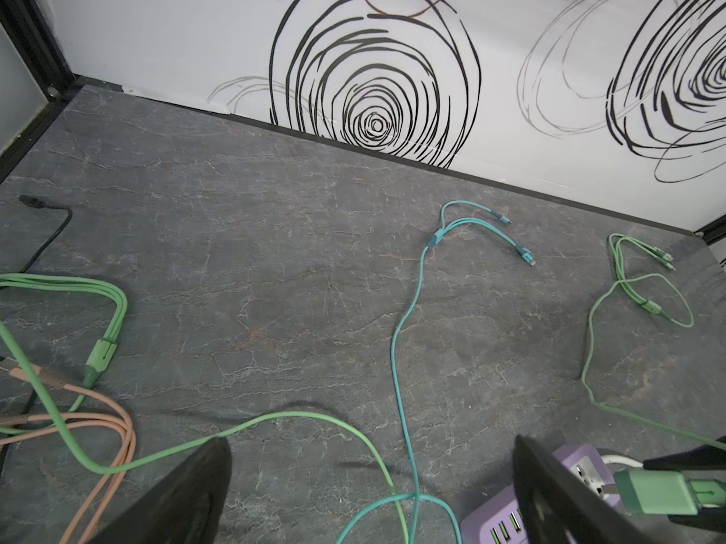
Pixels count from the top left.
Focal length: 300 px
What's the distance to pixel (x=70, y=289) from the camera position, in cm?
Pixel (x=70, y=289) sits about 27.3 centimeters away.

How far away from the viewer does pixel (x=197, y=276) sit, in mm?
That's 314 millimeters.

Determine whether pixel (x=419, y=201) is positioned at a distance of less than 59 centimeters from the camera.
yes

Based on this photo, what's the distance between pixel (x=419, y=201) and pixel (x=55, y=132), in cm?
I'd say 44.6 centimeters.

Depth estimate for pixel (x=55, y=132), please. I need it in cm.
35.7 centimeters, roughly.

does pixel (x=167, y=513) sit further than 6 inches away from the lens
no

